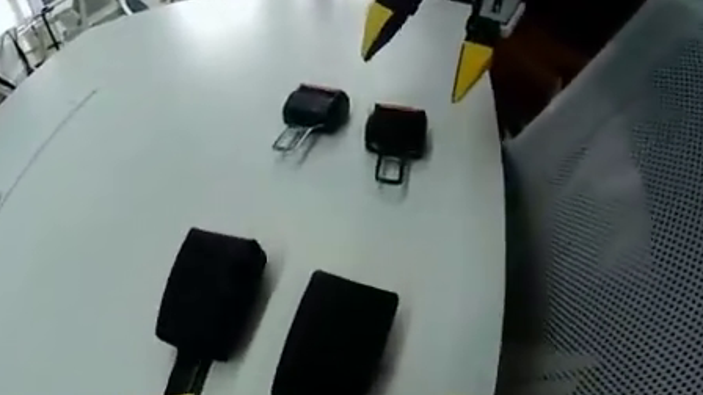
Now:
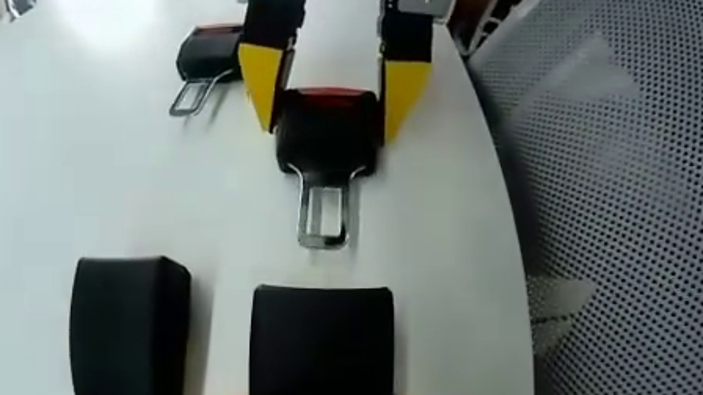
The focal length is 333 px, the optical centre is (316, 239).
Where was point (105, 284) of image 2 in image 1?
[207, 249]
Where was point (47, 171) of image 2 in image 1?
[161, 161]
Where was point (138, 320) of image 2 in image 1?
[226, 277]
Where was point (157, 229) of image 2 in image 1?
[248, 225]
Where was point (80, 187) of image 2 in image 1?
[190, 180]
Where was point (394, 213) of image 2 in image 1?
[421, 249]
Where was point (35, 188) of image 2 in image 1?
[148, 171]
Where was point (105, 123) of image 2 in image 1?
[217, 136]
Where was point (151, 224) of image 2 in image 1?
[243, 220]
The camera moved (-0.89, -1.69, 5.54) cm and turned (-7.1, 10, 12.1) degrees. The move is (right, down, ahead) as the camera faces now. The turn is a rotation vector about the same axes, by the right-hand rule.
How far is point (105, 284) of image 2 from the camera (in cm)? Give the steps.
Same point in image 1: (207, 249)
Lens distortion: too large to triangulate
Depth ~ 10.6 cm
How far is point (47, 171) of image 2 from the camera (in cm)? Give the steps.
Same point in image 1: (161, 161)
Lens distortion: too large to triangulate
Depth ~ 16.5 cm
